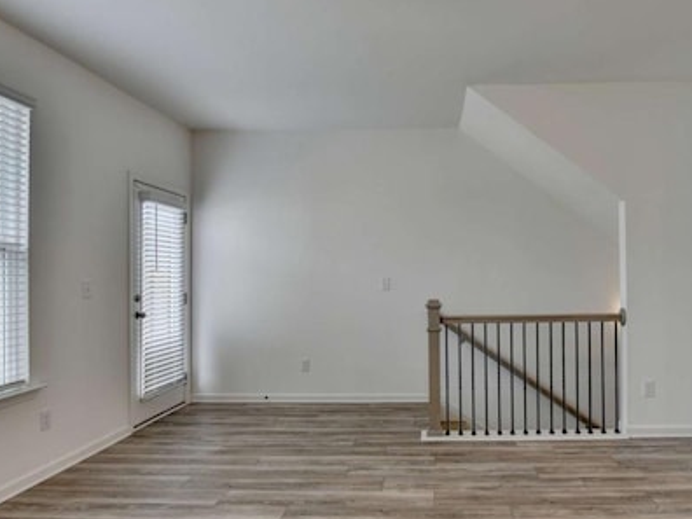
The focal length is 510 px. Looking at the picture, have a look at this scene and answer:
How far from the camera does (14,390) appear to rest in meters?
3.15

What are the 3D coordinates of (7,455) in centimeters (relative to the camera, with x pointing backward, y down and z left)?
(-314, 109, 183)

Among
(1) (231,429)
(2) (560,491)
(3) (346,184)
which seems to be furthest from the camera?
(3) (346,184)

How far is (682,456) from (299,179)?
3.95 m

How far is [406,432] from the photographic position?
12.9 feet

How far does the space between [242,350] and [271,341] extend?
297 millimetres

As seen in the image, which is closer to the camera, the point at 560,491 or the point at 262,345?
the point at 560,491

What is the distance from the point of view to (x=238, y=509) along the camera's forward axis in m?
2.78

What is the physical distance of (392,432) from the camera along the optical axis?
13.0ft

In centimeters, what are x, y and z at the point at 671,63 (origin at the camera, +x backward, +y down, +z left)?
(-319, -132, -219)

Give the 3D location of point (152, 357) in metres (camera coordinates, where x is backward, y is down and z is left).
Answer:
(-4.59, 0.83, 1.58)

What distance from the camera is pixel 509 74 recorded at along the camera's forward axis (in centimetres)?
351

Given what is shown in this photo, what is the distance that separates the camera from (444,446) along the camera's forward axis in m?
3.56

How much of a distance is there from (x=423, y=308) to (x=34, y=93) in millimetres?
3317

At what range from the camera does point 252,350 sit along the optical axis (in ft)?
16.9

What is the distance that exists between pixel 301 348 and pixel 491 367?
1861 millimetres

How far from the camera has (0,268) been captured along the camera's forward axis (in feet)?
10.3

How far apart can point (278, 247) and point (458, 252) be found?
68.8 inches

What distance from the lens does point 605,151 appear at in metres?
3.59

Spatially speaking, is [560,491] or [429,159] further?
[429,159]

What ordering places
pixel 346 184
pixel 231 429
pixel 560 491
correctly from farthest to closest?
1. pixel 346 184
2. pixel 231 429
3. pixel 560 491

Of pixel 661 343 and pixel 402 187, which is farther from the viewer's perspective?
pixel 402 187

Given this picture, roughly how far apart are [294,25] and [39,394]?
8.65 ft
